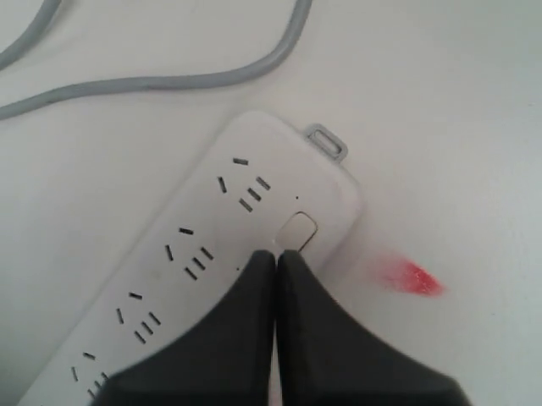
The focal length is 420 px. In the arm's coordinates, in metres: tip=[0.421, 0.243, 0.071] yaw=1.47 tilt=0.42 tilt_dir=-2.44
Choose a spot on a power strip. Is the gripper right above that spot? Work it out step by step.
Power strip: pixel (266, 189)
Going straight down, the gripper lands at: (315, 255)
Gap right in the picture ~ -0.022 m
Gap up in the picture ~ 0.028 m
Picture right, in the arm's axes = (cos(yaw), sin(yaw)) = (cos(1.47), sin(1.47)) = (0.101, 0.995)
Picture up, in the arm's axes = (-sin(yaw), cos(yaw)) = (-0.995, 0.101)
Move = gap right * picture right + gap up * picture up = -0.022 * (0.101, 0.995) + 0.028 * (-0.995, 0.101) = (-0.030, -0.019) m
Target = tip + move = (0.421, 0.243) + (-0.030, -0.019) = (0.391, 0.224) m
Length of the move = sqrt((-0.030)**2 + (-0.019)**2) = 0.036 m
Lined up (within 0.02 m)? 0.036 >= 0.02, so no
